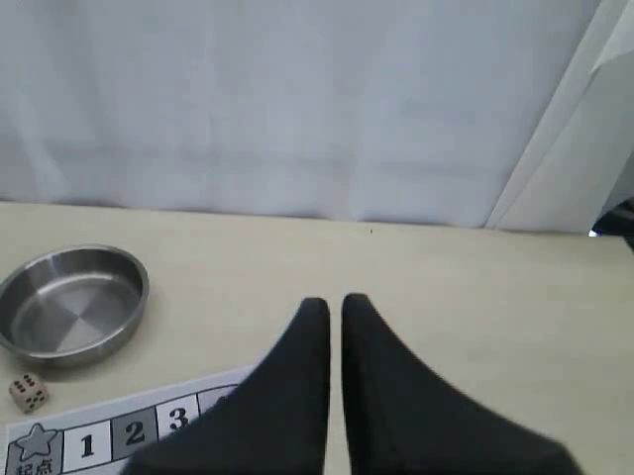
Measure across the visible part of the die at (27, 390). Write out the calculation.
Physical span ~ 3.9 cm
Endpoints: (19, 377), (38, 407)
Apparent span = sqrt((38 - 19)**2 + (407 - 377)**2) = 36 px
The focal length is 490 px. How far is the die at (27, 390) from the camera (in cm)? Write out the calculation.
Depth = focal length * physical span / apparent span = 490 * 3.9 / 36 = 53.1 cm
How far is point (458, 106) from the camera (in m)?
0.698
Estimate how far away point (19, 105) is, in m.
0.697
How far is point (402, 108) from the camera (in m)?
0.700
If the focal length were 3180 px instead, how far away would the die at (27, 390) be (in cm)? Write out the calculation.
Depth = focal length * physical span / apparent span = 3180 * 3.9 / 36 = 344.5 cm
